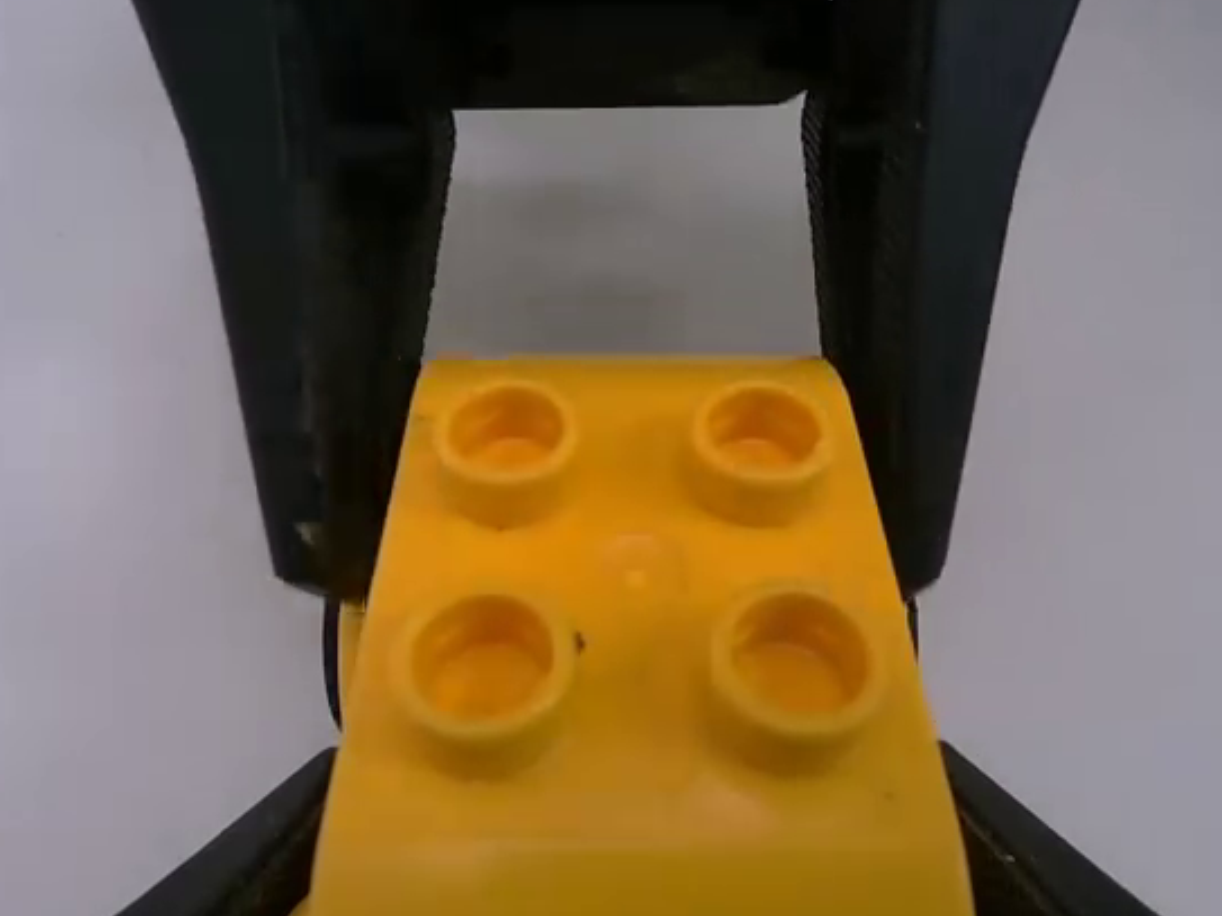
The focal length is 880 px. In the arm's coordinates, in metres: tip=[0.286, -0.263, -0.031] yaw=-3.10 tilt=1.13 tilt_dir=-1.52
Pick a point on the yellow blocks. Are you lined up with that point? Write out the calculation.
Yellow blocks: pixel (644, 896)
Spot straight below the gripper: (640, 795)
Error right in the image ≈ 0.001 m
Error up in the image ≈ -0.021 m
Image right, in the arm's axes = (cos(yaw), sin(yaw)) = (cos(-3.10), sin(-3.10)) = (-0.999, -0.042)
Image up, in the arm's axes = (-sin(yaw), cos(yaw)) = (0.042, -0.999)
Move = error right × image right + error up × image up = 0.001 × (-0.999, -0.042) + (-0.021) × (0.042, -0.999) = (-0.002, 0.021) m
New position = tip + move = (0.286, -0.263) + (-0.002, 0.021) = (0.284, -0.242) m
Distance to move = √((-0.002)² + 0.021²) = 0.021 m
Lined up (within 0.02 m)? 0.021 ≥ 0.02, so no
